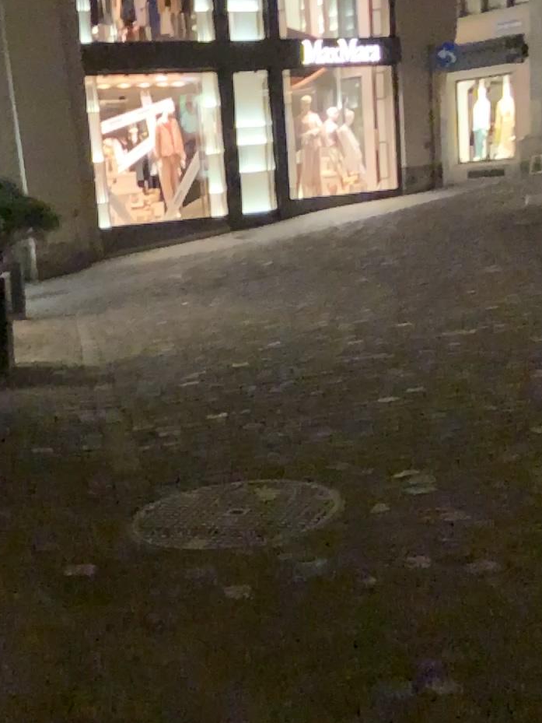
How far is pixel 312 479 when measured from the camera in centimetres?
417

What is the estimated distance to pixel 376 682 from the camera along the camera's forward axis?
2646mm

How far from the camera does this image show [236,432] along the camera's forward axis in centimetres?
487

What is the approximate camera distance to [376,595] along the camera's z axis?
10.3ft

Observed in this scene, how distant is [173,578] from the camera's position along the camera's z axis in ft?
11.1
